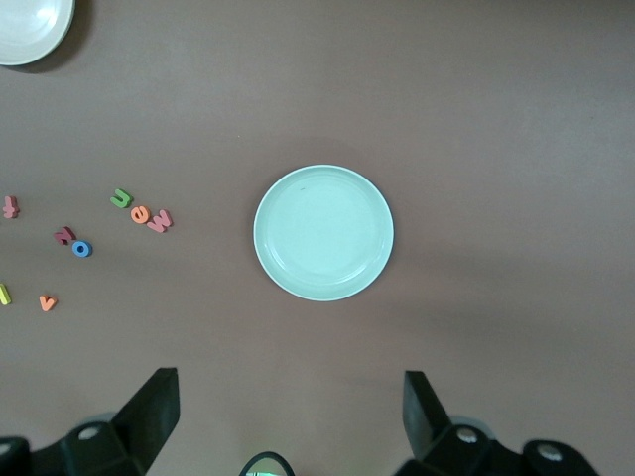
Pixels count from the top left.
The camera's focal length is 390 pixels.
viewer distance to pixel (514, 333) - 59 cm.
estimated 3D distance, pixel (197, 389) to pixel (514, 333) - 52 cm.
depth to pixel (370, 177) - 55 cm.
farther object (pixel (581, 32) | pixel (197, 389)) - Pixel (197, 389).
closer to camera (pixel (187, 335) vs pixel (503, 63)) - Pixel (503, 63).
